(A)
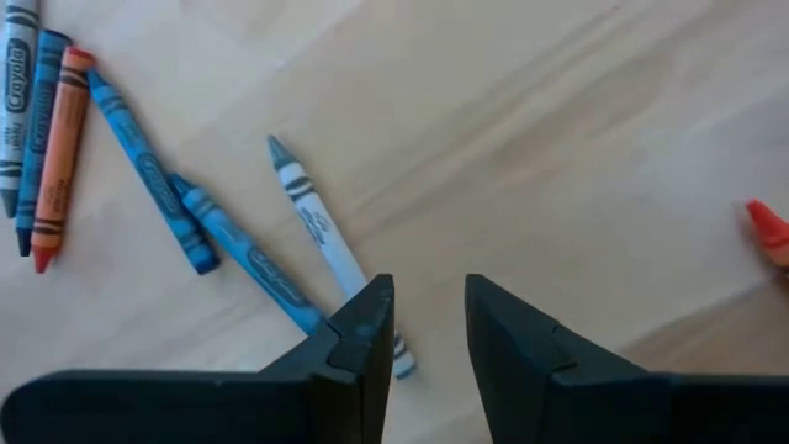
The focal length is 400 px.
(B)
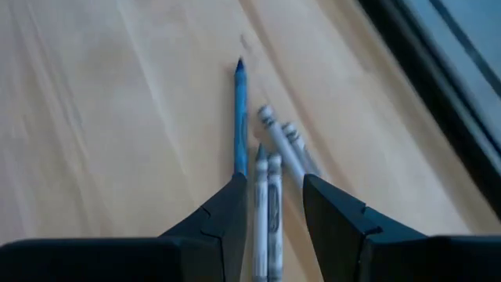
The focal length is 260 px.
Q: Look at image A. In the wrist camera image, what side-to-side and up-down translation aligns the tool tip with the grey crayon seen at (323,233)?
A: Left by 3.5 cm / up by 0.7 cm.
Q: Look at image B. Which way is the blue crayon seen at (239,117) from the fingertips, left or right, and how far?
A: Left by 2.1 cm.
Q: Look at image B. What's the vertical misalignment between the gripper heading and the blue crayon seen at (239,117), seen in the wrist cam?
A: Up by 1.0 cm.
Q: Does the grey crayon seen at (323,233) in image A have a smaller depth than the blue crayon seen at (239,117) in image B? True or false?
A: True.
